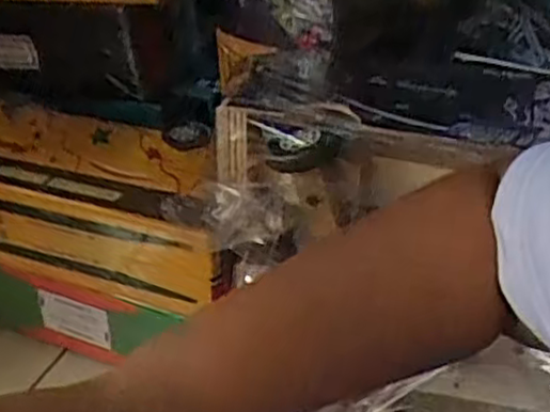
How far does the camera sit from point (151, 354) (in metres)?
0.280

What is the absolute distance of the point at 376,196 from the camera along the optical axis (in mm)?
506

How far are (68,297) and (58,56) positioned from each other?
0.256 meters

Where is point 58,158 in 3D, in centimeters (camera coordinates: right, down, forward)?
(-20.2, -4.4, 70.1)

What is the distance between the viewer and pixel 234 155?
52.7 centimetres

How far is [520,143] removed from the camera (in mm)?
487

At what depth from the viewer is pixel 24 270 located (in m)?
0.742

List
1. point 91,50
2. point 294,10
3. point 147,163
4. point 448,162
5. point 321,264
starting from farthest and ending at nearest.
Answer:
point 91,50, point 147,163, point 294,10, point 448,162, point 321,264

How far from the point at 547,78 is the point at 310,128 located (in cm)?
19.7

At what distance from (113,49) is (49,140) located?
0.112 meters

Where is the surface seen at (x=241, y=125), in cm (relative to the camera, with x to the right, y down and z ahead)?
(-2.2, -5.4, 51.2)

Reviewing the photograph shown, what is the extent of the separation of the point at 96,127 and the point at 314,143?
0.321 m

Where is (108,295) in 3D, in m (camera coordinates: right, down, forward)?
(-0.157, 0.084, 0.710)

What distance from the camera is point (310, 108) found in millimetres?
523

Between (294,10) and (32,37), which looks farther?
(32,37)

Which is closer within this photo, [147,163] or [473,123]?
[473,123]

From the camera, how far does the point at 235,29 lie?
0.681m

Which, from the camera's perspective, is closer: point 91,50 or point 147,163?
point 147,163

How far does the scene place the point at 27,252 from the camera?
0.717 metres

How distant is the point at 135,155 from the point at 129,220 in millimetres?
83

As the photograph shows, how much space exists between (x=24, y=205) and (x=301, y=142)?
0.301 meters

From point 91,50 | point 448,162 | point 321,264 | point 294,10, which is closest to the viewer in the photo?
point 321,264

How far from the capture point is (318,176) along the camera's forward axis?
1.653 ft
